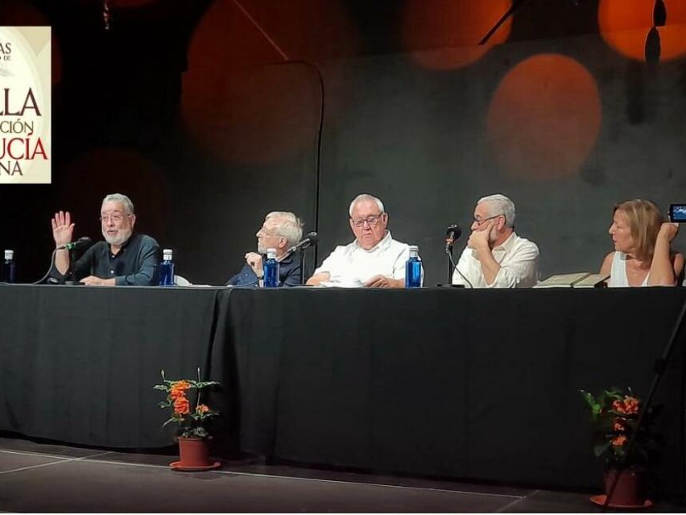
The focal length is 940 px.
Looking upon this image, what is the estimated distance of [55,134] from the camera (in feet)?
21.9

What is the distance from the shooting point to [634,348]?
2.83 m

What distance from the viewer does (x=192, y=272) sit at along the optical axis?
624cm

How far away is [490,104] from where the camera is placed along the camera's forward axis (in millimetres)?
5387

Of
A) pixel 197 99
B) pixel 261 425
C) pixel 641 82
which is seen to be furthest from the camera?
pixel 197 99

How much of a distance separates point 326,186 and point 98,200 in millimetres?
1774

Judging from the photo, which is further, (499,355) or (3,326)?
(3,326)

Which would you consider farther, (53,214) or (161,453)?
(53,214)

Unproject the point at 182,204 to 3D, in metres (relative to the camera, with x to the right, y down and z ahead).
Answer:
(-1.09, -0.36, 6.31)

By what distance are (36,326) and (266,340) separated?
1.13 m

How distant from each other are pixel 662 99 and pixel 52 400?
11.1 ft

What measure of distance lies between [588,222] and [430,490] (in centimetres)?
249

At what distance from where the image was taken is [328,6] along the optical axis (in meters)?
5.95

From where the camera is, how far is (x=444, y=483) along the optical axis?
10.3 feet

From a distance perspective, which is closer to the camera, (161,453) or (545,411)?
(545,411)

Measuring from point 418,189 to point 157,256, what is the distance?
5.79 ft

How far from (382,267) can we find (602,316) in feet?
5.67

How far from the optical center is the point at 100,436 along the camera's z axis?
3.71 m

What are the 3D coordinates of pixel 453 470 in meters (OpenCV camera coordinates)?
(0.36, 0.70, 3.08)

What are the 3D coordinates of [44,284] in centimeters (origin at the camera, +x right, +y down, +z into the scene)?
(-129, 11, 402)

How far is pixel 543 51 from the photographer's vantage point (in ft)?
17.2

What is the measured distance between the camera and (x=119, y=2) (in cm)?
645

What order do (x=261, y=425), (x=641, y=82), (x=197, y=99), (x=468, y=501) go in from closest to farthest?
(x=468, y=501) → (x=261, y=425) → (x=641, y=82) → (x=197, y=99)
